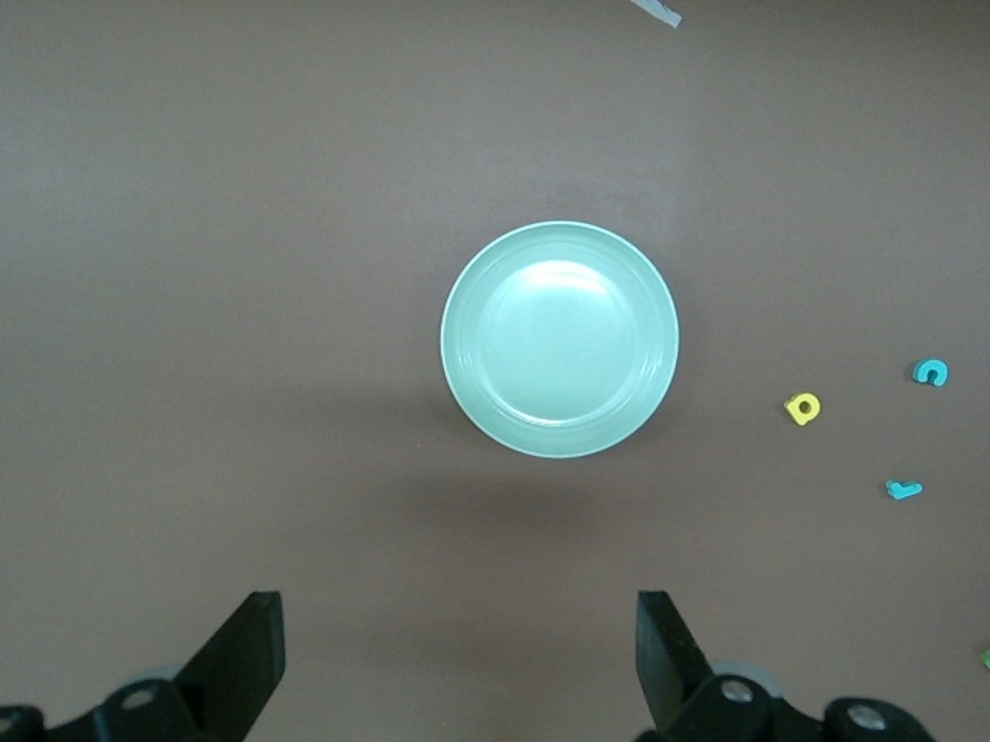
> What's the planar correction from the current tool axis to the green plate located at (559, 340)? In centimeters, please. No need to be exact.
right: 6, up: 6
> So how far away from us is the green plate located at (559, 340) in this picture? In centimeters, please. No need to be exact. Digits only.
52
